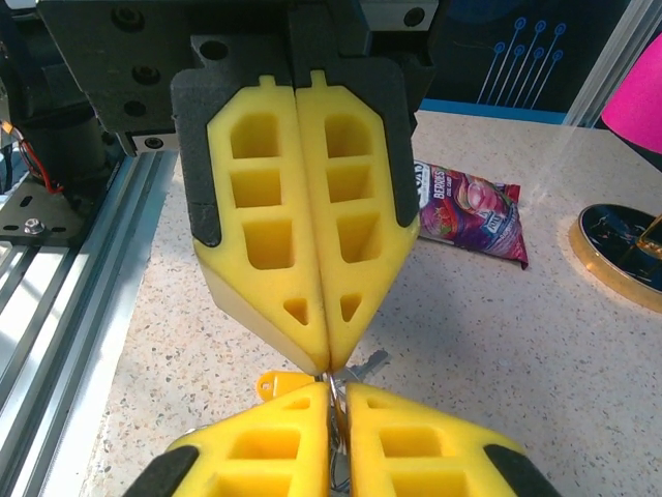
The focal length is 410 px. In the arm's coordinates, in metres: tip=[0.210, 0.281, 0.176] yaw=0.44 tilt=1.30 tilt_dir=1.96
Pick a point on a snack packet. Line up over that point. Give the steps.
Snack packet: at (471, 207)
Spot straight below the gripper: (338, 403)
Offset right in the image: about 0.163 m
Offset up in the image: about 0.290 m
Image right, in the arm's axes = (cos(yaw), sin(yaw)) = (cos(0.44), sin(0.44)) = (0.905, 0.426)
Image up, in the arm's axes = (-sin(yaw), cos(yaw)) = (-0.426, 0.905)
Move = offset right * image right + offset up * image up = 0.163 * (0.905, 0.426) + 0.290 * (-0.426, 0.905) = (0.024, 0.332) m
Goal = tip + move = (0.210, 0.281) + (0.024, 0.332) = (0.234, 0.613) m
Length of the move = sqrt(0.024^2 + 0.332^2) = 0.333 m
Already lined up (within 0.02 m)? 0.333 >= 0.02, so no
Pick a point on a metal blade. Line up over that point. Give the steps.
Metal blade: at (371, 362)
Spot straight below the gripper: (338, 403)
Offset right in the image: about 0.056 m
Offset up in the image: about 0.121 m
Image right, in the arm's axes = (cos(yaw), sin(yaw)) = (cos(0.44), sin(0.44)) = (0.905, 0.426)
Image up, in the arm's axes = (-sin(yaw), cos(yaw)) = (-0.426, 0.905)
Move = offset right * image right + offset up * image up = 0.056 * (0.905, 0.426) + 0.121 * (-0.426, 0.905) = (-0.001, 0.133) m
Goal = tip + move = (0.210, 0.281) + (-0.001, 0.133) = (0.209, 0.414) m
Length of the move = sqrt((-0.001)^2 + 0.133^2) = 0.133 m
Already lined up (within 0.02 m)? 0.133 >= 0.02, so no
